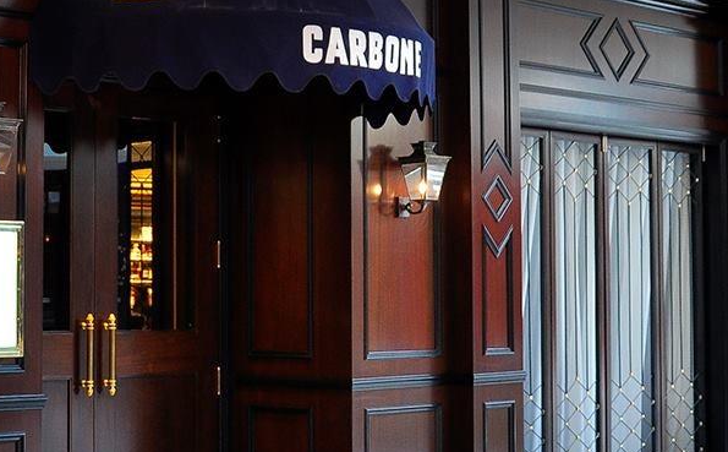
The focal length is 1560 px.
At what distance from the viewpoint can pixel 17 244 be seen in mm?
6802

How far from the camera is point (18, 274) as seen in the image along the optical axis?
680 centimetres

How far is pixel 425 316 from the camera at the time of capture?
343 inches

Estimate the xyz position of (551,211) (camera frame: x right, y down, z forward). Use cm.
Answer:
(117, -9, 989)

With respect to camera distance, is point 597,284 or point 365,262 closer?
point 365,262

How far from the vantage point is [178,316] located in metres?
8.28

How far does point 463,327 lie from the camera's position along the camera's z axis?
28.8 feet

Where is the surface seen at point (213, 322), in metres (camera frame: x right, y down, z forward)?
(-0.82, 0.53, 8.47)

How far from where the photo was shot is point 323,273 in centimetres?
834

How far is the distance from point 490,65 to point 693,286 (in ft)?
10.1

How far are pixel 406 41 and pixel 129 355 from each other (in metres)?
2.14

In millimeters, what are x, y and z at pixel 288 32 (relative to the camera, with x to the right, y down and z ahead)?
(-348, -887, 7141)

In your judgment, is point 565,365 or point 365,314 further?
point 565,365

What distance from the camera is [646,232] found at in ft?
35.3

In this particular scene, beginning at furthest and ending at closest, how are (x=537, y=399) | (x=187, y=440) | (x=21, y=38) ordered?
(x=537, y=399), (x=187, y=440), (x=21, y=38)

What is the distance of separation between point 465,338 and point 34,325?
9.05 ft

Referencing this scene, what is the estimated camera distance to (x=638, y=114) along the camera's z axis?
10534 millimetres

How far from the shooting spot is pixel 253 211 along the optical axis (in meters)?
8.57

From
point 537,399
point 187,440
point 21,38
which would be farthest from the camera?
point 537,399

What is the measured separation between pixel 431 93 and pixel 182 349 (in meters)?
1.89

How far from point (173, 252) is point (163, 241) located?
0.28 feet

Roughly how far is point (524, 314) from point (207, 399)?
2242 millimetres
